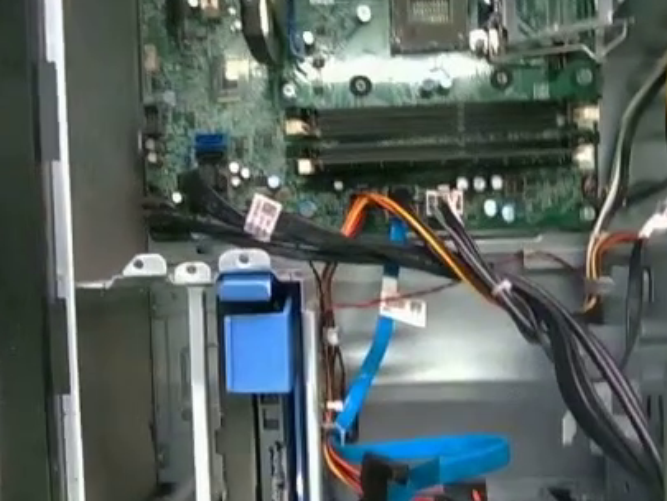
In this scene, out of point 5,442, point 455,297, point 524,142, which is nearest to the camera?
point 5,442

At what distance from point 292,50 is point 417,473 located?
244 mm

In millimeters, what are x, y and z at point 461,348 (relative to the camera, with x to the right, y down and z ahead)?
(72, 56, 371)

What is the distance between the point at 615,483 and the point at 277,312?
9.16 inches

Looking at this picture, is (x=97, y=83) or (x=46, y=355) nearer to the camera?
(x=46, y=355)

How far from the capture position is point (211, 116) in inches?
14.19

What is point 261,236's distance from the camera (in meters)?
0.29

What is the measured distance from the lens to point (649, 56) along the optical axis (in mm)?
363

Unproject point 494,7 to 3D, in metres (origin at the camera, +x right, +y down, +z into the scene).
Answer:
(0.084, -0.127, 0.353)

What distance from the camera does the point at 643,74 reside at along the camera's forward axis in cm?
36.3

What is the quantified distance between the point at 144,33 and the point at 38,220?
192mm

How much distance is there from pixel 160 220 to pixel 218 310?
12.5 centimetres

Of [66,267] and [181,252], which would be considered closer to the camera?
[66,267]

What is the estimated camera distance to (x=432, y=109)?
1.153 feet

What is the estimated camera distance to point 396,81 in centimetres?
35.9

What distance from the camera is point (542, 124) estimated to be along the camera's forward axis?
0.35 metres

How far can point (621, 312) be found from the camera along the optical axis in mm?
316

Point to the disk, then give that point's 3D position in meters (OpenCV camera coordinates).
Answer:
(264, 480), at (-0.024, 0.079, 0.220)
